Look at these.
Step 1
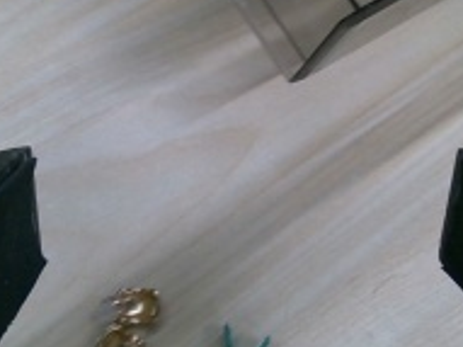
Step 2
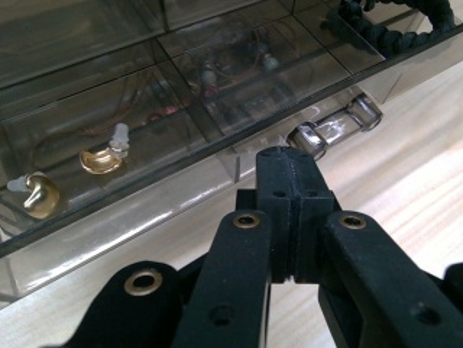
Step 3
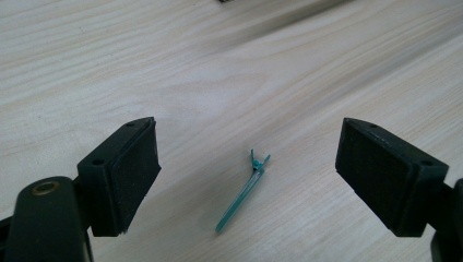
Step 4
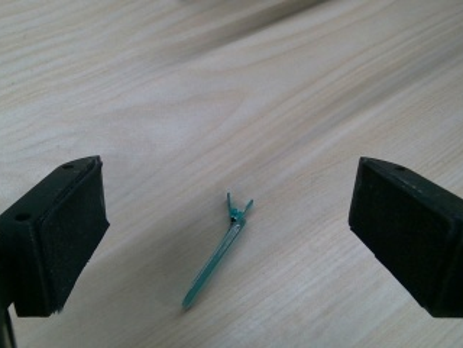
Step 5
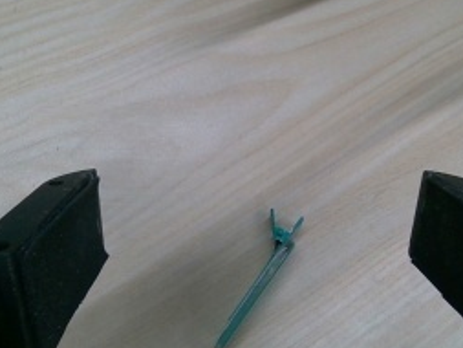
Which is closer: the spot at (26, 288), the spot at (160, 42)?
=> Should be the spot at (26, 288).
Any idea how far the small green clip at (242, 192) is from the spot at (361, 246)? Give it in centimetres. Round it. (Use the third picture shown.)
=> Best guess: 8 centimeters.
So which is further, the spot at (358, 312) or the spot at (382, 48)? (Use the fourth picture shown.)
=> The spot at (382, 48) lies farther out.
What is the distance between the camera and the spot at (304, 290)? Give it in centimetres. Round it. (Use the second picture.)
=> I'd estimate 13 centimeters.
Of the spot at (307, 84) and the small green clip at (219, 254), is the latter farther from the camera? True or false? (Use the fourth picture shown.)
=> false
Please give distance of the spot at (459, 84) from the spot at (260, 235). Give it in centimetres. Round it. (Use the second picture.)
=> About 20 centimeters.
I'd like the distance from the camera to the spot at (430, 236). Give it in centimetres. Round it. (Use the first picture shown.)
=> Roughly 16 centimeters.
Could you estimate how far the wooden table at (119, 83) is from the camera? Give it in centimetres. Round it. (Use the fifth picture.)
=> It's 16 centimeters away.
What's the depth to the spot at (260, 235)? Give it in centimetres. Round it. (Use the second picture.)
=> Somewhere near 7 centimeters.
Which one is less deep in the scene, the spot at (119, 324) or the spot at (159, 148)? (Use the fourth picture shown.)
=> The nearer one is the spot at (119, 324).
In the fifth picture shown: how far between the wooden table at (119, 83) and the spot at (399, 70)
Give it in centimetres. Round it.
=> It comes to 13 centimeters.
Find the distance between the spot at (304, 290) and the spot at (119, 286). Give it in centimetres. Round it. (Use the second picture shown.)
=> They're about 9 centimeters apart.
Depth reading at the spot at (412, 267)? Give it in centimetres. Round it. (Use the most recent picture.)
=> Maybe 16 centimeters.
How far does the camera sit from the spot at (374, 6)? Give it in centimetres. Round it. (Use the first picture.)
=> Somewhere near 11 centimeters.
